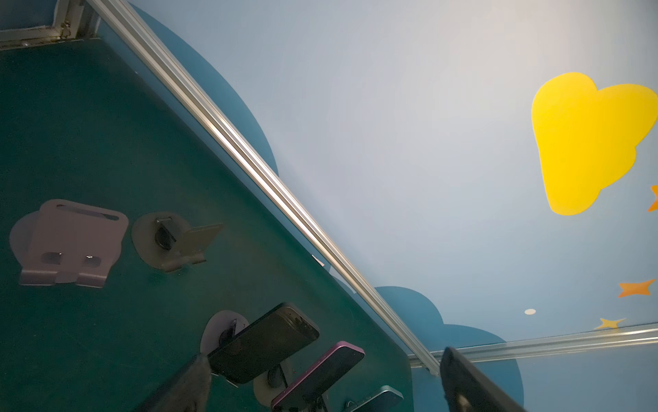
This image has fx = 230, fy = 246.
Do you know how far the fingertips are from the phone at (282, 331)?
[A] 3 centimeters
[B] 6 centimeters
[C] 20 centimeters
[D] 10 centimeters
-> [C] 20 centimeters
